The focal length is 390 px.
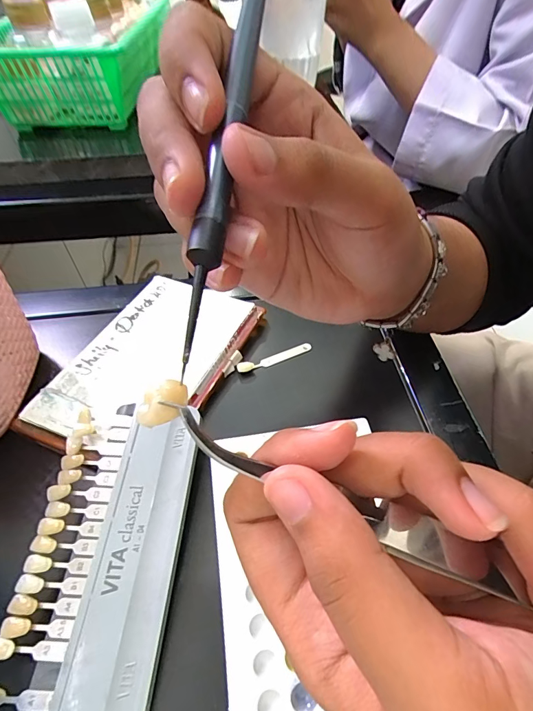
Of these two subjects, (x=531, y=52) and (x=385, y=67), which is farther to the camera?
(x=385, y=67)

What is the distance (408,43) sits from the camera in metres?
0.514

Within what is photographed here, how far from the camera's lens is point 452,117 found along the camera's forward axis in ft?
1.544

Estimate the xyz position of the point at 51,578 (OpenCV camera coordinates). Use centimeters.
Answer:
(-9.7, 10.4, 17.4)

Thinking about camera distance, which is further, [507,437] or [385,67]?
[385,67]

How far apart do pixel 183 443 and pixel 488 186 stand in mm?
281

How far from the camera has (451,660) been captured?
58 millimetres

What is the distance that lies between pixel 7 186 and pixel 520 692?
428 mm

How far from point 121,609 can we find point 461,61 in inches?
25.38

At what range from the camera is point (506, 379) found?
0.389 metres

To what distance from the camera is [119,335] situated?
11.01 inches

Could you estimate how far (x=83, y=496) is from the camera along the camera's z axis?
198 mm

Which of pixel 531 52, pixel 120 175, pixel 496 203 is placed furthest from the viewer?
pixel 531 52

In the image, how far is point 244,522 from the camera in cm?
9.6

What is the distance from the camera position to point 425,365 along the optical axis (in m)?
0.264

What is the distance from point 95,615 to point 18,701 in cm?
3.8

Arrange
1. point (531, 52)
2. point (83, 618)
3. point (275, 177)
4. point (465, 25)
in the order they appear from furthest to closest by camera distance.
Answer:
point (465, 25)
point (531, 52)
point (83, 618)
point (275, 177)

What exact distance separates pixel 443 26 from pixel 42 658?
697mm

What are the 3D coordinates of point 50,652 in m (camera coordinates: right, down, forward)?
(-0.090, 0.127, 0.157)

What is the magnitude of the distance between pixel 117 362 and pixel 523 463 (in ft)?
1.226

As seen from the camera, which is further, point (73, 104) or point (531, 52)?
point (531, 52)

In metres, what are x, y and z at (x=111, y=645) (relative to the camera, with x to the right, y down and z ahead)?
(-0.064, 0.124, 0.155)

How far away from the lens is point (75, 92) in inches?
14.38
